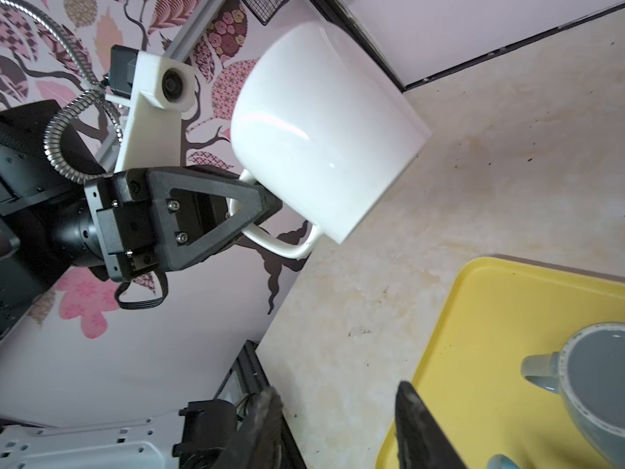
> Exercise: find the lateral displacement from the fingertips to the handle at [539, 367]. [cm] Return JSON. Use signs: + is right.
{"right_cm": 13.8}
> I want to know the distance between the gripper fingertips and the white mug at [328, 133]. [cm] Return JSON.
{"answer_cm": 10.9}
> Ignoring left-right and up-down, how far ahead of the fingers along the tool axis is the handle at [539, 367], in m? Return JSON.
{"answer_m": 0.083}
